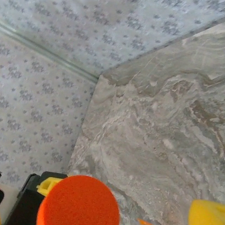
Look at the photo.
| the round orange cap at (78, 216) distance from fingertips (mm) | 40 |
